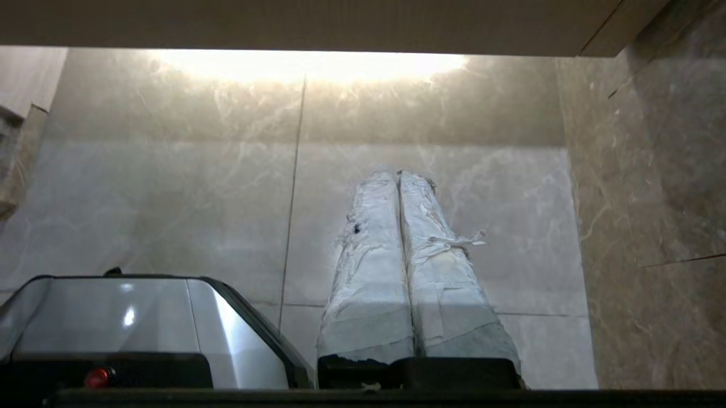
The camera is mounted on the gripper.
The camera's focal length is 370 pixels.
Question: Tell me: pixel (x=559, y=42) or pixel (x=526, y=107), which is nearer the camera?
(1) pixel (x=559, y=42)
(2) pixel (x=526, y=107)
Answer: (1)

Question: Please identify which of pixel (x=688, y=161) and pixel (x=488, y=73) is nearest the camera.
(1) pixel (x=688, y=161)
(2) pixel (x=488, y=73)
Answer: (1)

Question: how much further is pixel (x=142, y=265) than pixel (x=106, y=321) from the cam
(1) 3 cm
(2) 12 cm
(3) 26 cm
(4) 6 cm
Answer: (3)

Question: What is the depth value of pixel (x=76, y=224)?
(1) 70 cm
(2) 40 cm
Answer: (1)

